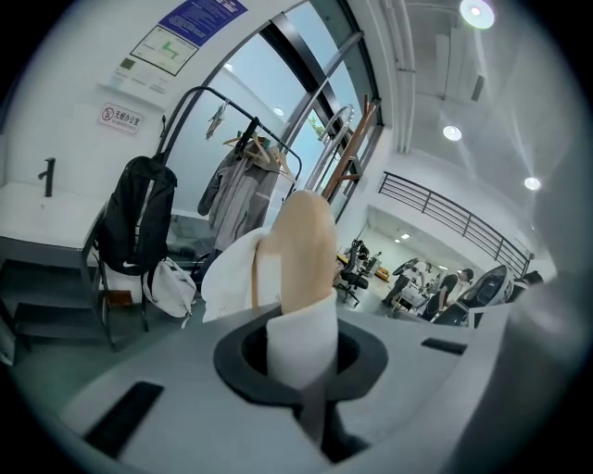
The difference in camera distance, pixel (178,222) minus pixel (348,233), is -3.0 metres.
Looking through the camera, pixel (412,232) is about 4.0 metres away.
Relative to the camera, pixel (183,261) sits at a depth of 1.2 metres.
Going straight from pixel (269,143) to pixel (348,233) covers 3.8 metres.
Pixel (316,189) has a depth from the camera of 2.2 metres.
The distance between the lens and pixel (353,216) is 3.6 metres.
